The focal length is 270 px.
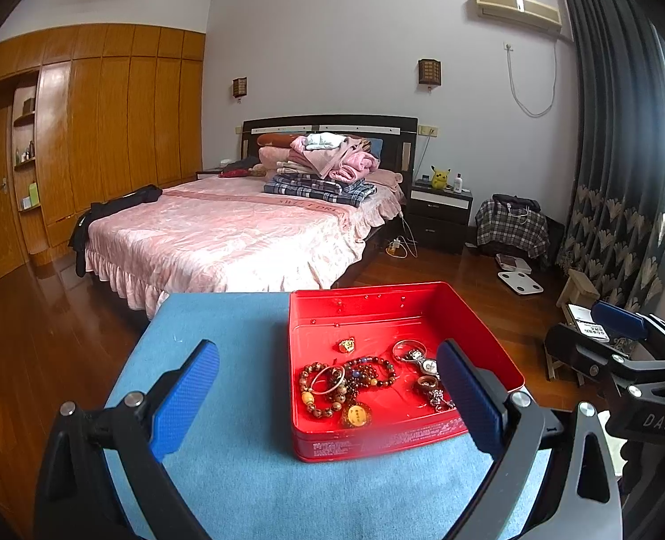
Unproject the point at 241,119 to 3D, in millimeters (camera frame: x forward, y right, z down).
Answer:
(2745, -1069, -1773)

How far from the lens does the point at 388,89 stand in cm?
200.7

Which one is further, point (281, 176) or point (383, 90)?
point (383, 90)

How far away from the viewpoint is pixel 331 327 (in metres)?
0.414

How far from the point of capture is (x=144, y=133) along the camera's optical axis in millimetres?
2316

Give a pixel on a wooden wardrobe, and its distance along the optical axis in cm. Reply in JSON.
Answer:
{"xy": [118, 120], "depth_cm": 192.6}

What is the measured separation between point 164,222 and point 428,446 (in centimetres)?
121.0

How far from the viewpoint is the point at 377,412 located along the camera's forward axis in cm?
27.5

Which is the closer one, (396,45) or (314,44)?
(396,45)

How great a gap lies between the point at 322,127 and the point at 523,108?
187.3 cm

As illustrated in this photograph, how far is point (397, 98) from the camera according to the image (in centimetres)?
201.3

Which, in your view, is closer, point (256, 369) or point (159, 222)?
point (256, 369)

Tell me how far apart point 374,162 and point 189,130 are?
110.29 inches

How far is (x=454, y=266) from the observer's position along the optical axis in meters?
1.790

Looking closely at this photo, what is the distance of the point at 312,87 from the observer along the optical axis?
7.453ft

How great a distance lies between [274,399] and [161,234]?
886 millimetres

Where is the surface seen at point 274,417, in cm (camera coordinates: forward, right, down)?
(26.6, -6.3, 16.3)

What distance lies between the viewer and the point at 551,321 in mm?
1201

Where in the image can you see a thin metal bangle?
[329, 380]
